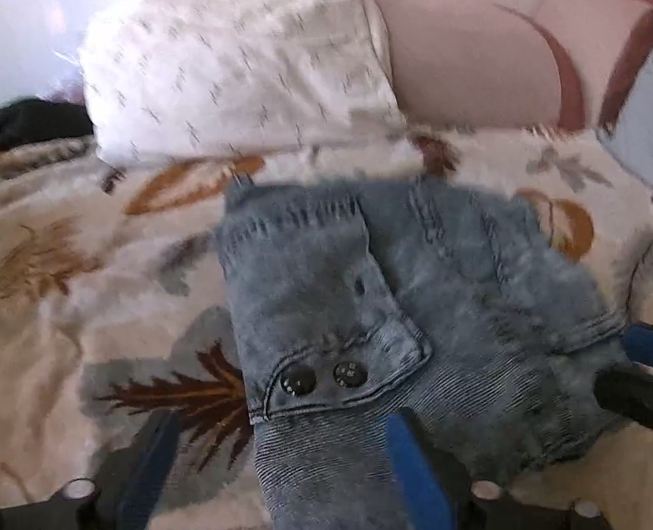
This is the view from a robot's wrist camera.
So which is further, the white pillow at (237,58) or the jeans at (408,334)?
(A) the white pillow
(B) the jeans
A

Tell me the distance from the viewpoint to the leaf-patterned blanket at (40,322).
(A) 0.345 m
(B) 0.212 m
B

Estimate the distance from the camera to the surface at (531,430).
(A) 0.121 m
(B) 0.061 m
A

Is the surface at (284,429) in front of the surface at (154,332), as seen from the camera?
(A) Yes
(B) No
A

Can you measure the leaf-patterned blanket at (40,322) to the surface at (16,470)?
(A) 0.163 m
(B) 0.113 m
B

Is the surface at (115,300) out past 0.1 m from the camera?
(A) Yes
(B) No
A

